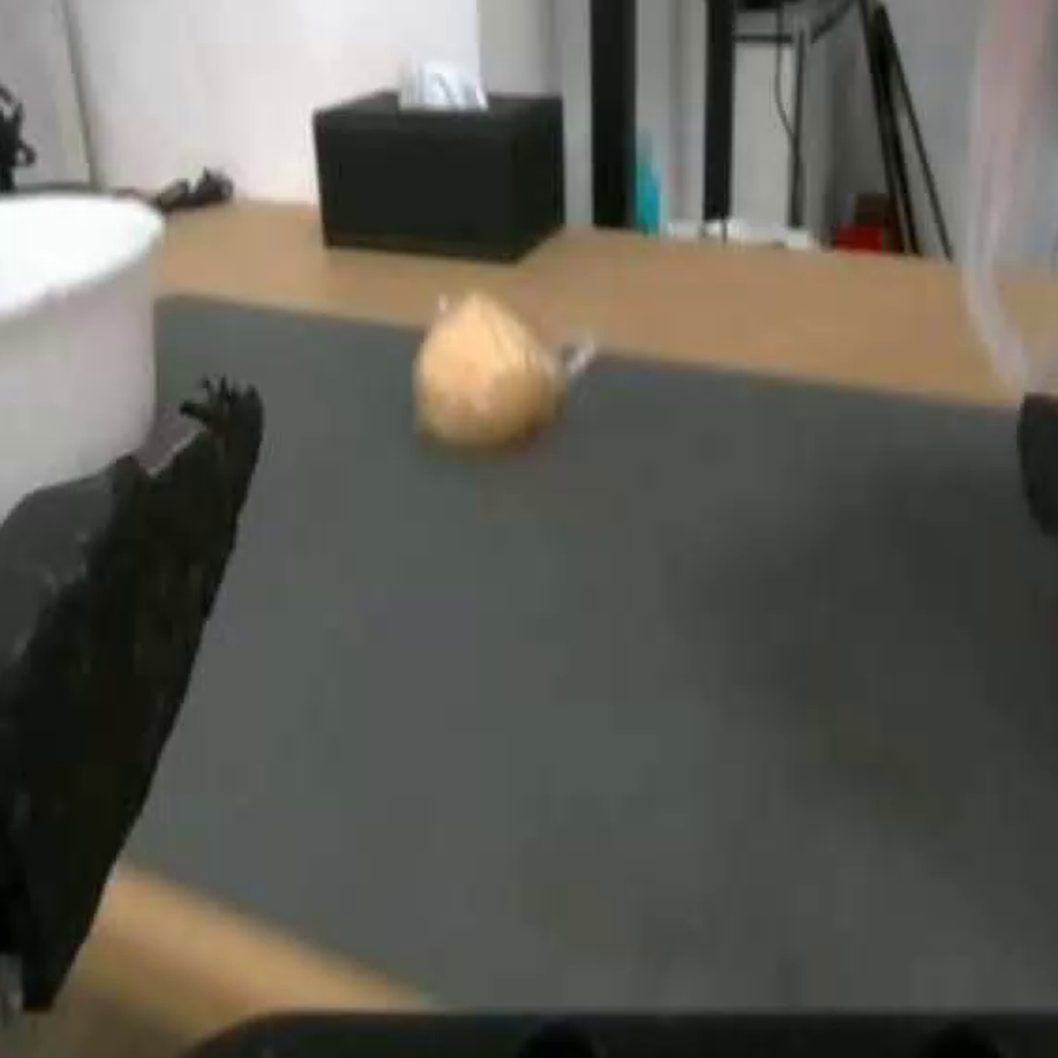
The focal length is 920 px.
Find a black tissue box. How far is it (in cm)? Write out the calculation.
Pixel: (426, 181)
Edges: (319, 171), (563, 179)
Size in pixels = sqrt((563 - 319)^2 + (179 - 171)^2) = 244 px
True size ≈ 22.6 cm
Depth = focal length * true size / size in pixels = 920 * 22.6 / 244 = 85.2 cm
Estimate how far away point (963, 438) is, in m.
0.513
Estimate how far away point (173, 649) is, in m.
0.101
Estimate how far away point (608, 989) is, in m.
0.264
